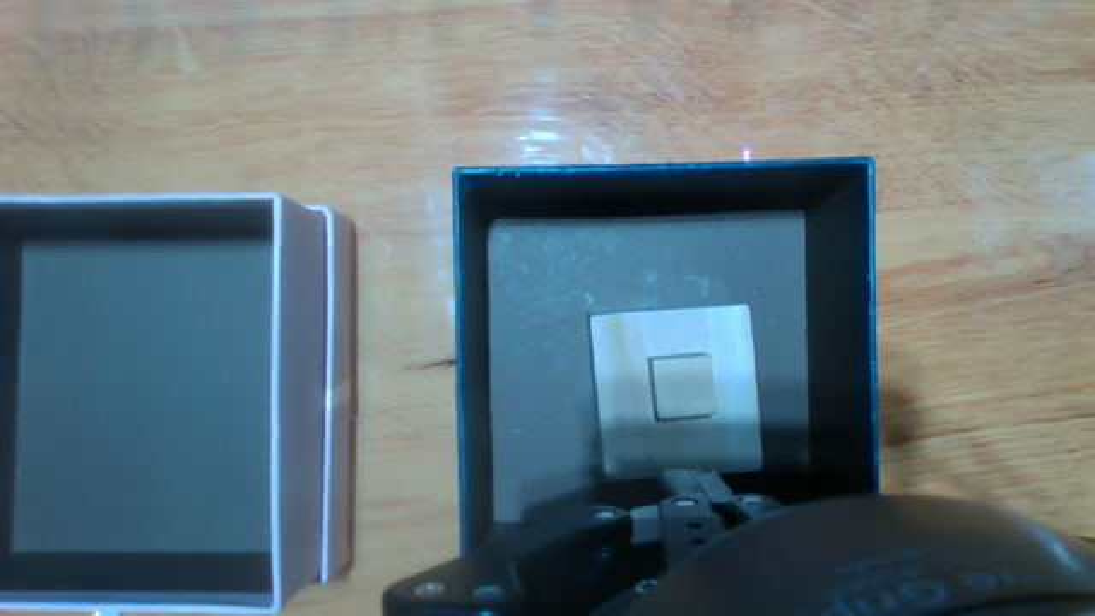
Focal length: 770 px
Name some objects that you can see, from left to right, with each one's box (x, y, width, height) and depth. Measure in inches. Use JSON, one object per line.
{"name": "white box", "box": [0, 193, 354, 420], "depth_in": 13.5}
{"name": "blue box", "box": [453, 157, 426, 392], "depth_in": 13.4}
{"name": "square wooden block", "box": [590, 305, 173, 174], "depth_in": 10.8}

